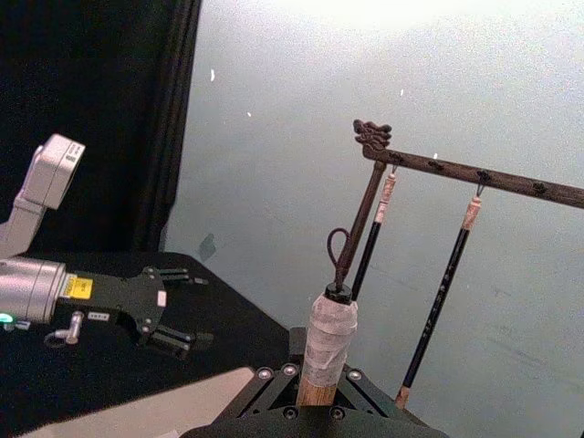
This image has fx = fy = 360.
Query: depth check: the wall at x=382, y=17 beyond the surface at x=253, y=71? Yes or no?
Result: No.
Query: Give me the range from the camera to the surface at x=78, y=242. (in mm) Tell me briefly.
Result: In camera coordinates, the surface at x=78, y=242 has a depth of 900 millimeters.
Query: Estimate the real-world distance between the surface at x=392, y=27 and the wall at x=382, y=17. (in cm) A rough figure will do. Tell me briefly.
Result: The estimated distance from the wall at x=382, y=17 to the surface at x=392, y=27 is 3 centimeters.
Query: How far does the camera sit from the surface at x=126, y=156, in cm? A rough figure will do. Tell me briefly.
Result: The surface at x=126, y=156 appears at a camera distance of 92 centimeters.
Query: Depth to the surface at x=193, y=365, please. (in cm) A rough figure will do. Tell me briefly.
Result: The camera sees the surface at x=193, y=365 at a depth of 50 centimeters.
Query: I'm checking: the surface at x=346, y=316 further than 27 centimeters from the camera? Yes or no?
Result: No.
